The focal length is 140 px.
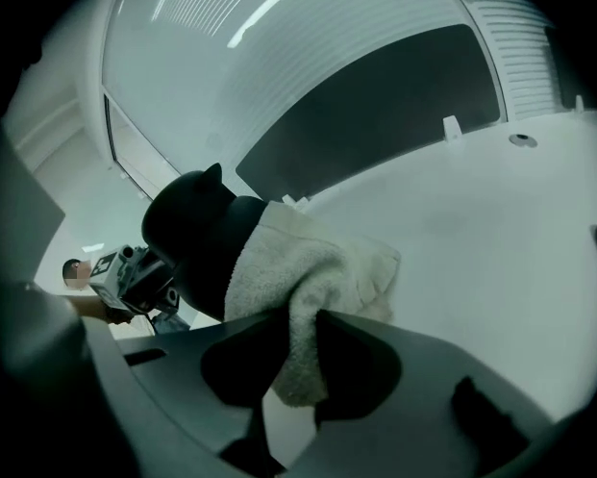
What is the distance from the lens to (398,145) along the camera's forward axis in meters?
0.28

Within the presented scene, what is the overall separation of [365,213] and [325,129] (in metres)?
0.24

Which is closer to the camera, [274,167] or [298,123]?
[298,123]

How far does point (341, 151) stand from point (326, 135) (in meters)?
0.06

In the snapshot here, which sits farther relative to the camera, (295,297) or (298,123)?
(298,123)

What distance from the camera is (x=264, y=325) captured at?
0.249 ft

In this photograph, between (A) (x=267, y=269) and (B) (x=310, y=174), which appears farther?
(B) (x=310, y=174)

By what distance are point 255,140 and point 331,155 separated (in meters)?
0.28

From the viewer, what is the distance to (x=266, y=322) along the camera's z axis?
7.9 centimetres

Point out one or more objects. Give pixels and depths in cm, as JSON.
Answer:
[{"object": "cloth", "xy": [309, 274], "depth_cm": 10.3}]

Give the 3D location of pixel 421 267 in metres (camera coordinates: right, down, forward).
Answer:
(0.151, 0.035, 0.144)

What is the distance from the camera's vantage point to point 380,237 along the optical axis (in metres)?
0.22

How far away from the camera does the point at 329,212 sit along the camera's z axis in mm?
365

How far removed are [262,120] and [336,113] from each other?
247mm

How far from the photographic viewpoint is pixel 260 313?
0.09m

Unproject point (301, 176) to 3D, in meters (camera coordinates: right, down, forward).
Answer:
(0.009, -0.204, 0.449)

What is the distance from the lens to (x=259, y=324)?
0.242ft

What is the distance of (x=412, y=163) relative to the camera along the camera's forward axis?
0.26 m
